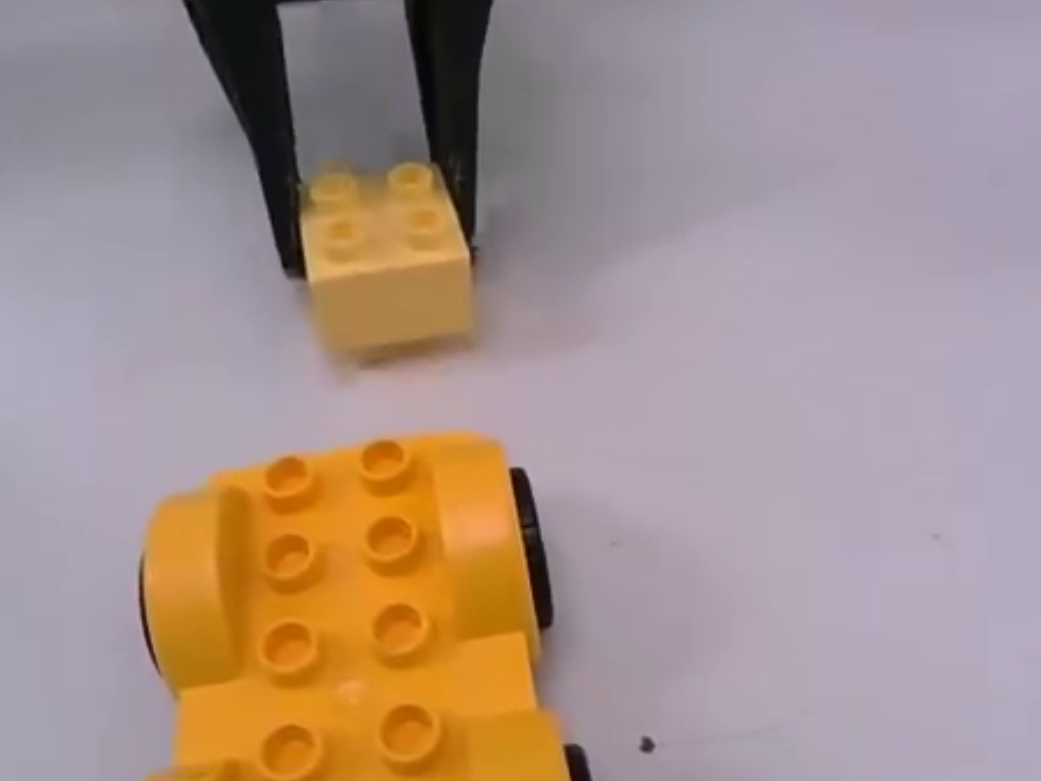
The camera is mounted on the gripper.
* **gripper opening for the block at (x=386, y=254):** 0.03 m
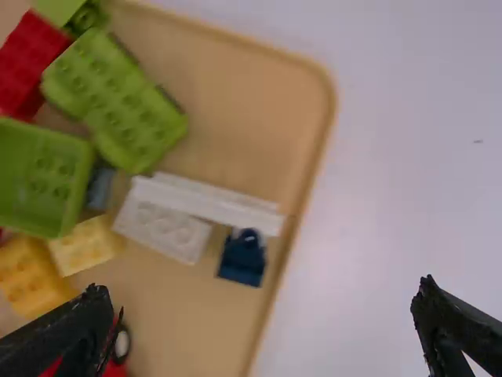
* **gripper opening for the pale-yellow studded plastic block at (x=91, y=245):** 0.03 m
